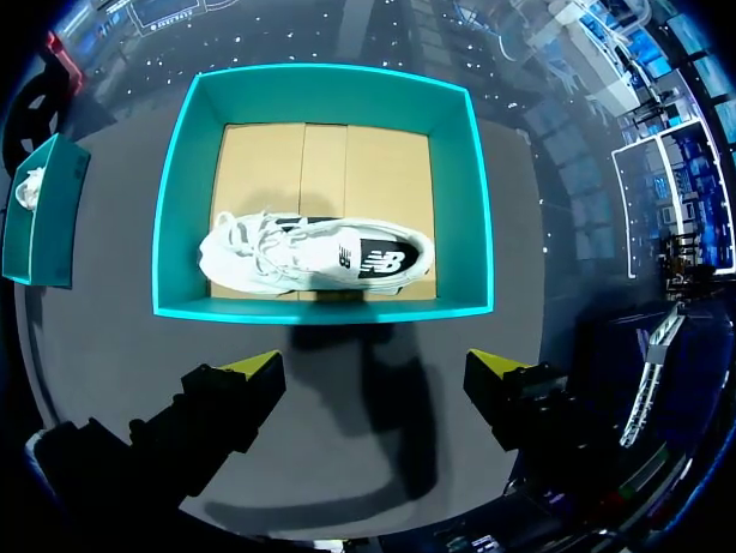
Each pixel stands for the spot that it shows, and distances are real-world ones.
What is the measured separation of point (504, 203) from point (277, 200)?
1.345ft

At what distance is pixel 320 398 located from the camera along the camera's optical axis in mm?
362

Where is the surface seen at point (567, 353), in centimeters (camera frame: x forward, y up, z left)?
(123.8, -52.7, -130.6)

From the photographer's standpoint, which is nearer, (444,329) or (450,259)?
(450,259)

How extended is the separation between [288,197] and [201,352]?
27.8 cm

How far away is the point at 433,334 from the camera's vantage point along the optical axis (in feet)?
1.302

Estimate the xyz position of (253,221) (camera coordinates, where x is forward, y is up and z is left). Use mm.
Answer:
(269, 63, 133)

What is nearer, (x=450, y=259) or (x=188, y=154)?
(x=188, y=154)

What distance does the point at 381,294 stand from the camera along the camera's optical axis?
37.5 centimetres

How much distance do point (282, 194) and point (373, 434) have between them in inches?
16.39

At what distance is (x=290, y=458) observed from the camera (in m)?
0.349

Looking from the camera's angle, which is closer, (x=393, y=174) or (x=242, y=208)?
(x=242, y=208)

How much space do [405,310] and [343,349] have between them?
14.9 centimetres

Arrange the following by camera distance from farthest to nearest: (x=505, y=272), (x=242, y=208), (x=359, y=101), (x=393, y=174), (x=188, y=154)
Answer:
(x=505, y=272) > (x=393, y=174) > (x=242, y=208) > (x=359, y=101) > (x=188, y=154)

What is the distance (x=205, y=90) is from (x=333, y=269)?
309mm

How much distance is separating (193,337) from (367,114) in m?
0.441

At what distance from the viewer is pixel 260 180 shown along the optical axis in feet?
1.118

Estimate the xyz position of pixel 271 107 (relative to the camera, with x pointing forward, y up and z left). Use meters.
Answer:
(0.298, 0.249, 0.146)

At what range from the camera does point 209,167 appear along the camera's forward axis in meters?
0.302

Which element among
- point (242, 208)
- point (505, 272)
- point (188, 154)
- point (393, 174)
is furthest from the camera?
point (505, 272)

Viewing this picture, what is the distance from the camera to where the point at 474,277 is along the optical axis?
0.292 meters

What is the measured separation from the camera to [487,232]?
264mm

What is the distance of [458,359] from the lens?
0.406 meters
